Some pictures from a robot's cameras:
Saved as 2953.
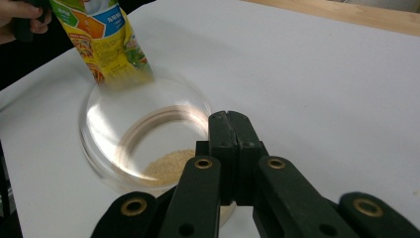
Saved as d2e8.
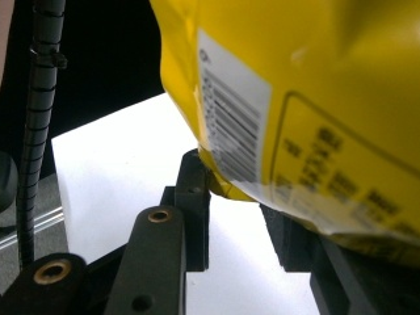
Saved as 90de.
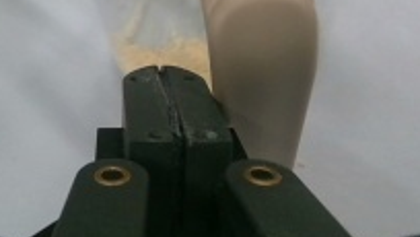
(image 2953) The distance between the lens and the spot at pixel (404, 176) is 19cm.
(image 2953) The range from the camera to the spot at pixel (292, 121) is 25cm.
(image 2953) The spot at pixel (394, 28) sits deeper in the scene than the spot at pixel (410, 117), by 11cm.
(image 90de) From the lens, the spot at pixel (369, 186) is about 15cm away.
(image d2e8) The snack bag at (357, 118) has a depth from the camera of 4cm.
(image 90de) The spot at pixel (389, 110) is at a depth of 16cm.
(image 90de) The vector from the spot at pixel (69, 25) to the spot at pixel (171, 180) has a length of 13cm.
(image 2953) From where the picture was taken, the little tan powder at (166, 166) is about 20cm away.
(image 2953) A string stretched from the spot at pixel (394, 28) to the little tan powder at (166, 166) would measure 39cm.
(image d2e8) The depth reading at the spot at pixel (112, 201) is 28cm.
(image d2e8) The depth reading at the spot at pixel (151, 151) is 33cm.
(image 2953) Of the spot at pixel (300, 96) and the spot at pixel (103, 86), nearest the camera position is the spot at pixel (300, 96).
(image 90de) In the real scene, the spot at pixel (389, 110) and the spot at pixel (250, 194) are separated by 11cm, point to point.
